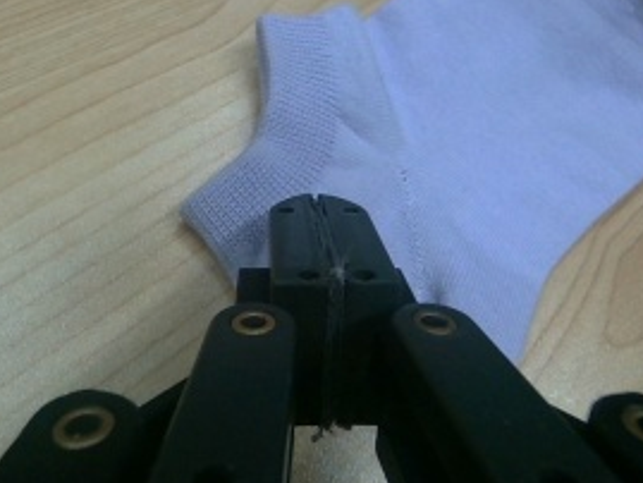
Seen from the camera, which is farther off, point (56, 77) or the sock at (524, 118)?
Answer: the sock at (524, 118)
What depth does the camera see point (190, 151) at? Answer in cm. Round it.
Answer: 12 cm
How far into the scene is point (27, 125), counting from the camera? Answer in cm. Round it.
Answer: 11 cm
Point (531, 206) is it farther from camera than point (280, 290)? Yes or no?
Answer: yes
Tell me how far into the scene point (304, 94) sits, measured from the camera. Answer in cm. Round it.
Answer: 11 cm
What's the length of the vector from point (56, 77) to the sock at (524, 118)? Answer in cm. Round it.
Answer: 12 cm
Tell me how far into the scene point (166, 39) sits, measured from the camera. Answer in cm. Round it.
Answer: 13 cm
